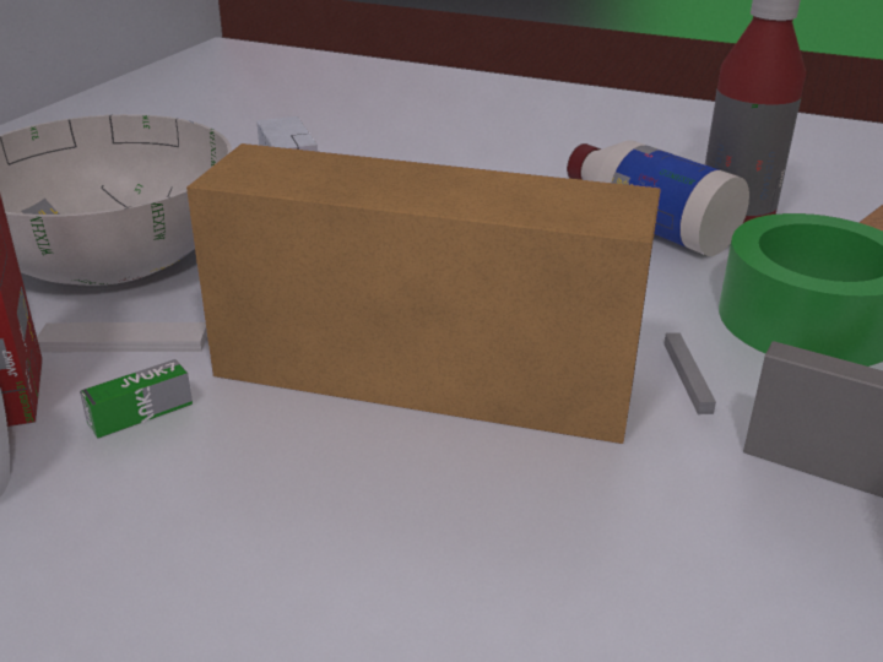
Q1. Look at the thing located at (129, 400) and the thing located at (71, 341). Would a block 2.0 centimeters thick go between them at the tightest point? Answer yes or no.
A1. Yes

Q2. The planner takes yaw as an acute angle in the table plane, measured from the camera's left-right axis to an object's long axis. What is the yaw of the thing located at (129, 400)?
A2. Roughly 36°

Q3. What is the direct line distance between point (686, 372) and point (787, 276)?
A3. Roughly 8.1 centimeters

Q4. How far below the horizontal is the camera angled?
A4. Roughly 32°

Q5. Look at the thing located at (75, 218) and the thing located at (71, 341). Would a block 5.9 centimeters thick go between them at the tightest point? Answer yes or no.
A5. No

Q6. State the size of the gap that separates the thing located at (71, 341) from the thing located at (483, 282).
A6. Roughly 1.8 centimeters

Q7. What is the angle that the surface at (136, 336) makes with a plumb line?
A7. Roughly 87°

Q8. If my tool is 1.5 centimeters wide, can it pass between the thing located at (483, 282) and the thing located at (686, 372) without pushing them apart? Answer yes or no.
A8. Yes

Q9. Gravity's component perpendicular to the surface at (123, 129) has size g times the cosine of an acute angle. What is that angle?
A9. Roughly 87°

